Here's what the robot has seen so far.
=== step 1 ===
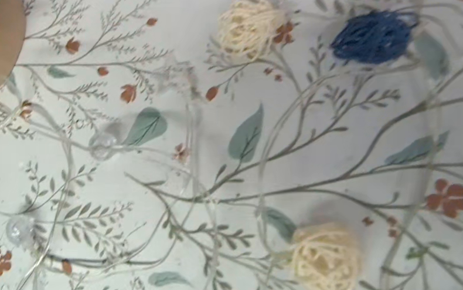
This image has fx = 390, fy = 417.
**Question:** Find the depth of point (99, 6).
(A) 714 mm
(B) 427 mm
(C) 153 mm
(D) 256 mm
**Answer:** (D)

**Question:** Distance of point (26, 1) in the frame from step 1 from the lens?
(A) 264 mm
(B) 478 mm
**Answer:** (A)

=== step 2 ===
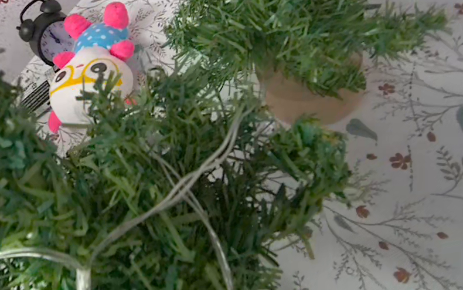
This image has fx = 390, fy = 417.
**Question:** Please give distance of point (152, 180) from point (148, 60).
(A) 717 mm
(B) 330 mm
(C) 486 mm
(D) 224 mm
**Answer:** (C)

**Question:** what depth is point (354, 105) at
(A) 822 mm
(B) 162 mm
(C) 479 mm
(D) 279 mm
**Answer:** (C)

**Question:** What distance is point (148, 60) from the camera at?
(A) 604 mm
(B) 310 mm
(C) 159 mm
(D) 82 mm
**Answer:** (A)

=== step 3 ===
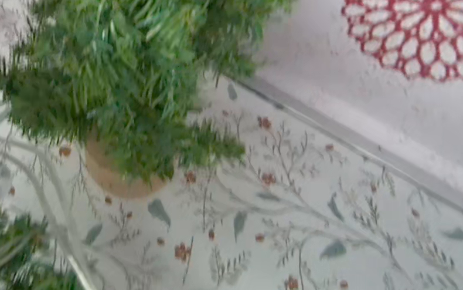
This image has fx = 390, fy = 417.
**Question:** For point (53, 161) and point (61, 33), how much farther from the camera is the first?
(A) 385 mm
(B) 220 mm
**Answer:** (B)

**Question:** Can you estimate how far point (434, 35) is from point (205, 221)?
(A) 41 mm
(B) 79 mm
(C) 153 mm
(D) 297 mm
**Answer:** (D)

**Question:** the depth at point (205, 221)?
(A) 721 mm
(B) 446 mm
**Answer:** (B)

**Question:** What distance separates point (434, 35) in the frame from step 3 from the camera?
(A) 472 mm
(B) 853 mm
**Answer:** (A)

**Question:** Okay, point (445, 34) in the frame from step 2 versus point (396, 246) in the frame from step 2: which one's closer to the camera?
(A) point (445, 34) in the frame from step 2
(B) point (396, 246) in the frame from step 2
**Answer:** (B)

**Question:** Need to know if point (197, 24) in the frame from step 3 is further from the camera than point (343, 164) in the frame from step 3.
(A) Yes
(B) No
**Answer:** (B)

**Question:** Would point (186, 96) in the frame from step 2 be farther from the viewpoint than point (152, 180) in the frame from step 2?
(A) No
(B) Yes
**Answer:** (B)

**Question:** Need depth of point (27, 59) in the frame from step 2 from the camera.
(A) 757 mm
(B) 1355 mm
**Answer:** (A)

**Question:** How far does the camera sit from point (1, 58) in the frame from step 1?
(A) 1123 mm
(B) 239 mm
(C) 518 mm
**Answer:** (B)

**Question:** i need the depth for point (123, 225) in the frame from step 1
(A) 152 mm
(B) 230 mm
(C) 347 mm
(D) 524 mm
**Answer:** (B)

